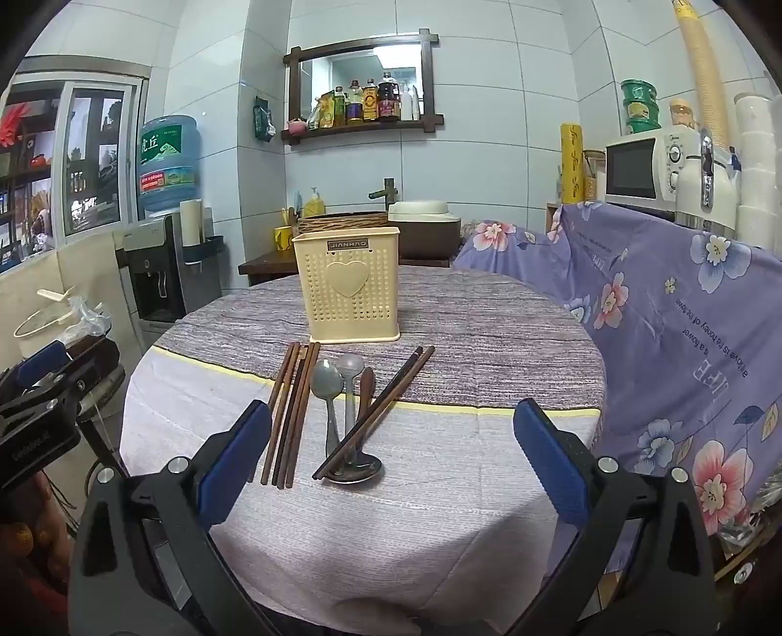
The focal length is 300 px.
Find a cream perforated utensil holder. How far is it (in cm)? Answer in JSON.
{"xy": [348, 270], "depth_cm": 38.7}
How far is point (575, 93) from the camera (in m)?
0.959
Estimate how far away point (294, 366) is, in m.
0.369
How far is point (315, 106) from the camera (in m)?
1.127
